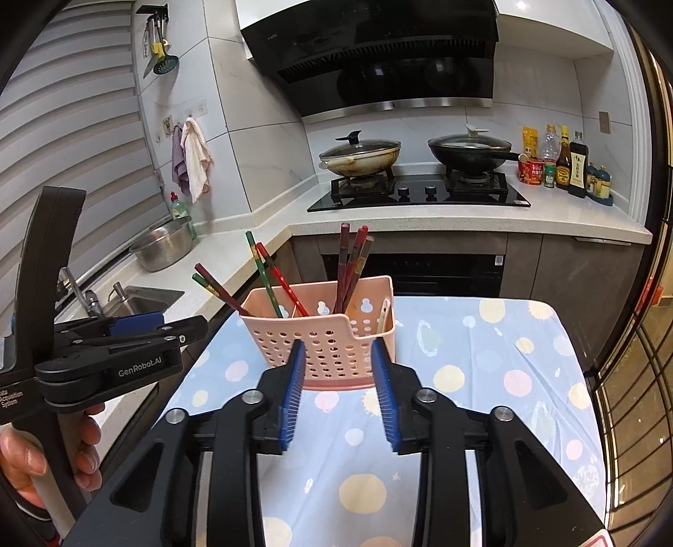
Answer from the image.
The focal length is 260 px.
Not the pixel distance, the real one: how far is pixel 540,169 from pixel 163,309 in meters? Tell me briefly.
Around 1.387 metres, point to point.

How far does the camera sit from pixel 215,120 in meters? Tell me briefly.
Approximately 0.676 metres.

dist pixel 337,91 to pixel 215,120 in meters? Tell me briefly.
Straight line: 0.549 metres.

